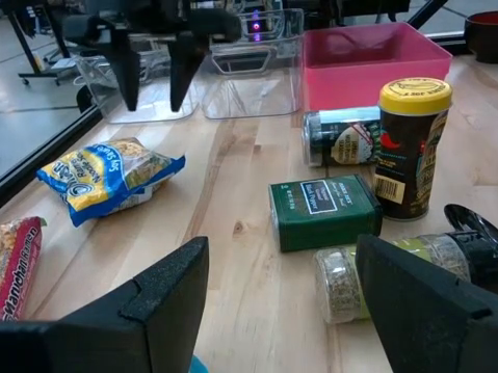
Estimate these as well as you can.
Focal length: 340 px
<question>From the camera's view, the space between the herb shaker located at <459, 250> and the packet located at <107, 176> lies on which side of the packet located at <107, 176>, right or left?
a. right
b. left</question>
<answer>a</answer>
<question>If a right-to-left scan line sweeps across the photo, does it pass the gripper before or after the herb shaker?
a. before
b. after</question>
<answer>b</answer>
<question>Swinging the camera to the left, is the packet located at <107, 176> lost from view earlier or later than the middle of the current shot?
a. earlier
b. later</question>
<answer>b</answer>
<question>If the true camera distance of the packet located at <107, 176> were mistakenly recorded as the distance of the herb shaker, would the recorded value for the herb shaker be too high or too low?
a. too low
b. too high</question>
<answer>b</answer>
<question>If a ripple spread out evenly in all directions from the camera, which object would it pass first, the herb shaker or the packet located at <107, 176>?
a. the packet
b. the herb shaker</question>
<answer>b</answer>
<question>If this image were a map with north pointing down, which of the herb shaker or the packet located at <107, 176> would lie further north?
a. the packet
b. the herb shaker</question>
<answer>b</answer>
